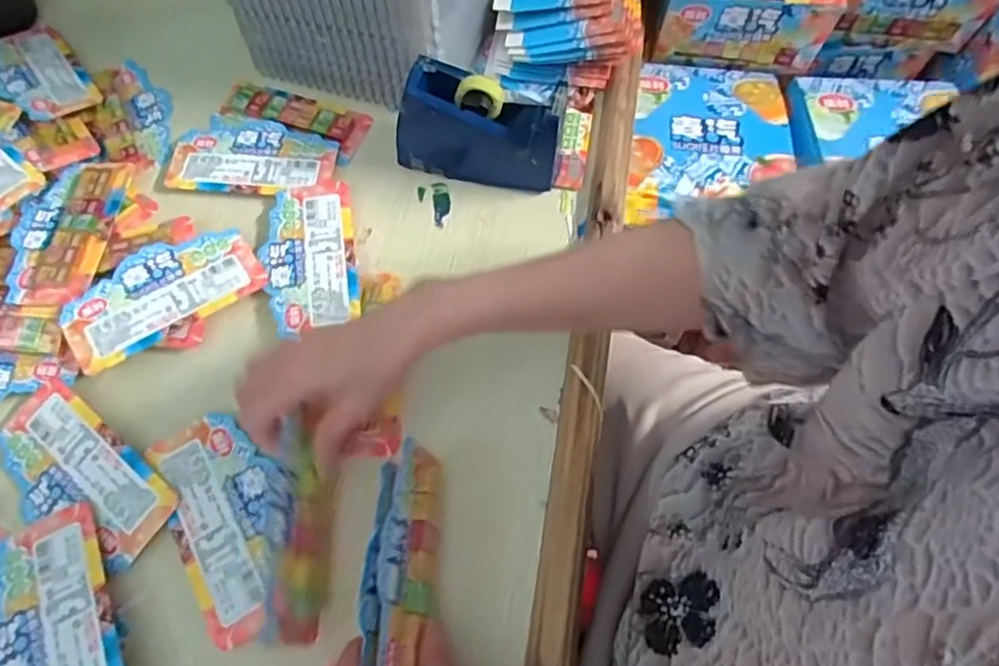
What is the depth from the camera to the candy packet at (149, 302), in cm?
50.3
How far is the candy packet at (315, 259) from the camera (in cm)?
52.5
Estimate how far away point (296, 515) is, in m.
0.396
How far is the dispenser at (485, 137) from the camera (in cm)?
53.2
